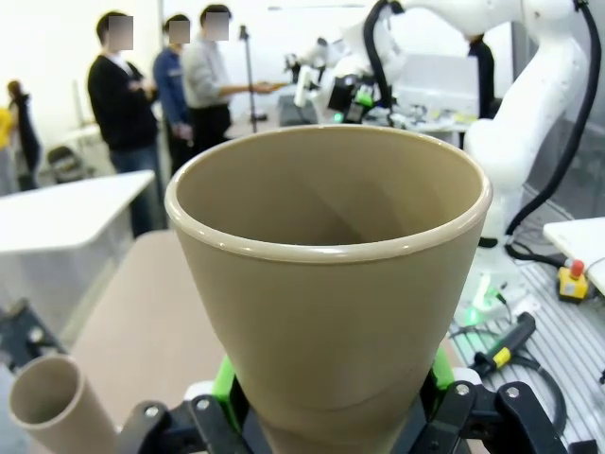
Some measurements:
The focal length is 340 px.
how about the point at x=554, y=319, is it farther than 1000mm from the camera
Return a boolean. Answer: false
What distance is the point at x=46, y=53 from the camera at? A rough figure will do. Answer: approximately 2477mm
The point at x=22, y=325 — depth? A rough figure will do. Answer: approximately 1149mm
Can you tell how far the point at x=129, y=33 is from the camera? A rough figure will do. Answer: approximately 1439mm
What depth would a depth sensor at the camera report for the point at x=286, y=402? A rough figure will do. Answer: approximately 85mm
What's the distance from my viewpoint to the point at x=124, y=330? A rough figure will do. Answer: approximately 509mm
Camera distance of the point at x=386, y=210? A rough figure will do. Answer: approximately 118mm
